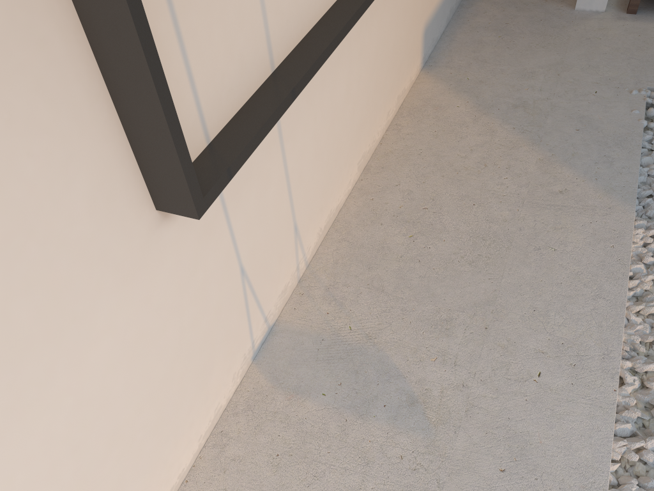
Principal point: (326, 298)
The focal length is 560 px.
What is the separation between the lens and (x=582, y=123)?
2.53 m

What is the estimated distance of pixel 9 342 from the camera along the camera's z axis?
0.91m

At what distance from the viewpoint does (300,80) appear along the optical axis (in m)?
1.42

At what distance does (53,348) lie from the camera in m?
1.00

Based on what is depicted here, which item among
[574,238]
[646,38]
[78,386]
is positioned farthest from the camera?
[646,38]

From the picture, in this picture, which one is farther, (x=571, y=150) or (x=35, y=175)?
(x=571, y=150)

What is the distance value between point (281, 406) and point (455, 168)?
51.5 inches

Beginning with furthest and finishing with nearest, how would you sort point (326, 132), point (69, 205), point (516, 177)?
point (516, 177) → point (326, 132) → point (69, 205)

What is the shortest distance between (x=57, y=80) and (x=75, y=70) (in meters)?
0.04

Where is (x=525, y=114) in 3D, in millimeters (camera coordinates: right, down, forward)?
(922, -853, 2614)

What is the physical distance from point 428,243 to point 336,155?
47cm

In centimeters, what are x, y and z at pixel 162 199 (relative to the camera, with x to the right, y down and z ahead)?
(-33, -20, 114)

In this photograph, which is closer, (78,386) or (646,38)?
(78,386)

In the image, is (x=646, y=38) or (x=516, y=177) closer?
(x=516, y=177)

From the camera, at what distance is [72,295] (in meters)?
1.01

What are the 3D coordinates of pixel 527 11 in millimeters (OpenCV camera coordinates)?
(1176, -1682, 3301)

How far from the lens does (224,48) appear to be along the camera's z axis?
123 centimetres

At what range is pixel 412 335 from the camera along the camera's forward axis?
6.06 feet

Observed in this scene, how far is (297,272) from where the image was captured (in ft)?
6.61

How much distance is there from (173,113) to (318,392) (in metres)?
1.00

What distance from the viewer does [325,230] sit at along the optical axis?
2175mm

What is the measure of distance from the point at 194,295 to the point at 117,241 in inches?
13.2

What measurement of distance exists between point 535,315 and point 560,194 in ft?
2.12
